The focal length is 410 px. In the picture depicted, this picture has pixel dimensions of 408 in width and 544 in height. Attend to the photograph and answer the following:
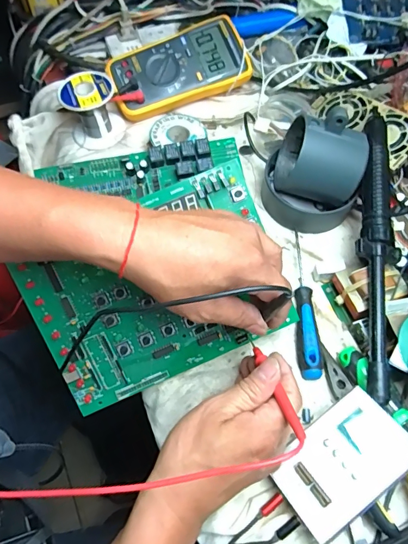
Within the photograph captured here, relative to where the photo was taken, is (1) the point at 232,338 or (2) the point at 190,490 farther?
(1) the point at 232,338

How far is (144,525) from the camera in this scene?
0.279 meters

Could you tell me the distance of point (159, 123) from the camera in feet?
1.620

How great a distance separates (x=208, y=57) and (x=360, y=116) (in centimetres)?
20.8

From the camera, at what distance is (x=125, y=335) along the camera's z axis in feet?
1.216

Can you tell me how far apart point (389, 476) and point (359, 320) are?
14.1 cm

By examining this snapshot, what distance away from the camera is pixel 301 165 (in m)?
0.416

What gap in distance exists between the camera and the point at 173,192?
0.359m

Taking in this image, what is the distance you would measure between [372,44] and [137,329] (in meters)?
0.471

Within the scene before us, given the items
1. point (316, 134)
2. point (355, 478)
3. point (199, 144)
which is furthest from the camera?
point (199, 144)

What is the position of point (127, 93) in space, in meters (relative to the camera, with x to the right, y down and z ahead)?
(-0.094, -0.219, 0.506)

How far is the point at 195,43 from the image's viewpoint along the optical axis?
530 mm

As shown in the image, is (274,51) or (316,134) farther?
(274,51)

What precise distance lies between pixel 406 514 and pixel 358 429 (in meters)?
0.087

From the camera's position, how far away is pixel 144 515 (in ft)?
0.926

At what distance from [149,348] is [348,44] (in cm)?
45.9

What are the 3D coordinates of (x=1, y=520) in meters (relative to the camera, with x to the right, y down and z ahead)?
(-0.189, 0.231, 0.383)

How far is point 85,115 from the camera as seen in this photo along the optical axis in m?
0.489

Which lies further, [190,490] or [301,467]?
[301,467]

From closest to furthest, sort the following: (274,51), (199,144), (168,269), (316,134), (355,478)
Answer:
(168,269)
(355,478)
(316,134)
(199,144)
(274,51)

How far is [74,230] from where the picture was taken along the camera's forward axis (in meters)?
0.261

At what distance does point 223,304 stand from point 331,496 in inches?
6.52

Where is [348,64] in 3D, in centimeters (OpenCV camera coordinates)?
(18.0, -25.9, 51.4)
